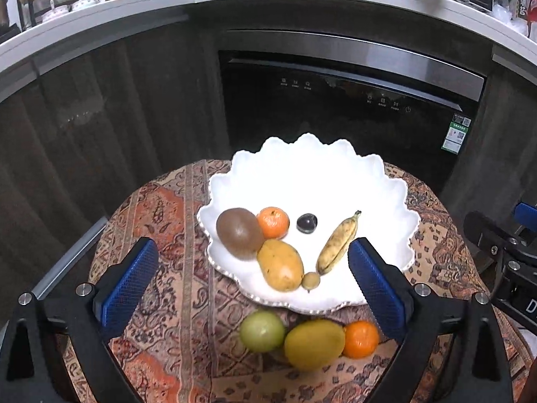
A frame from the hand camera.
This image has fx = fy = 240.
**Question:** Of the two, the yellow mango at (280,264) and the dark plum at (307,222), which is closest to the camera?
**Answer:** The yellow mango.

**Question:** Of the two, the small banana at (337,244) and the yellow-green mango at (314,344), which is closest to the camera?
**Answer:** The yellow-green mango.

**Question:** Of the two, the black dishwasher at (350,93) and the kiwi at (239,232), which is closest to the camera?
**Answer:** The kiwi.

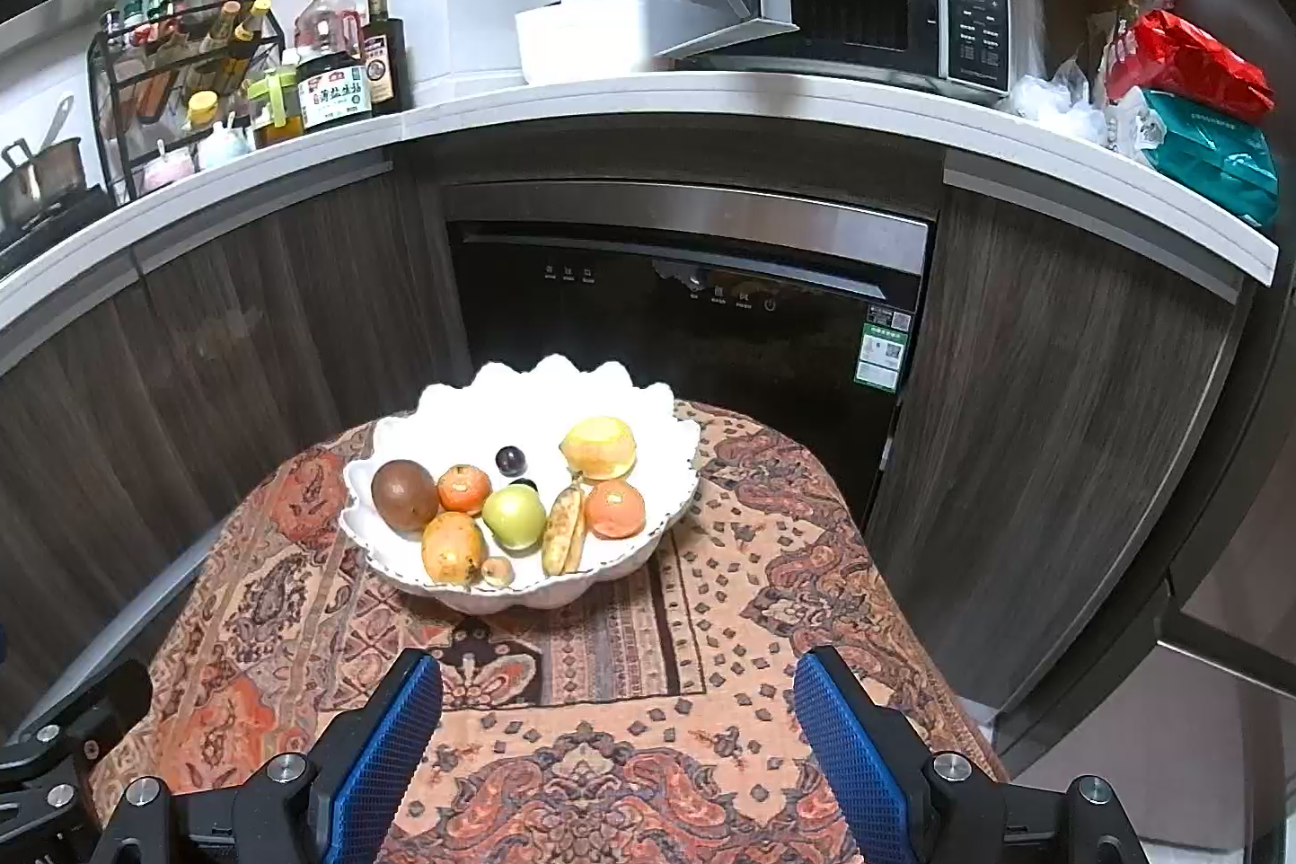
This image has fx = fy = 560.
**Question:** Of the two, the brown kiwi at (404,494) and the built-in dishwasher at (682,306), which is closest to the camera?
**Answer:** The brown kiwi.

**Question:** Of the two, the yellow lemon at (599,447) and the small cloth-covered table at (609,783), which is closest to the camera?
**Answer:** The small cloth-covered table.

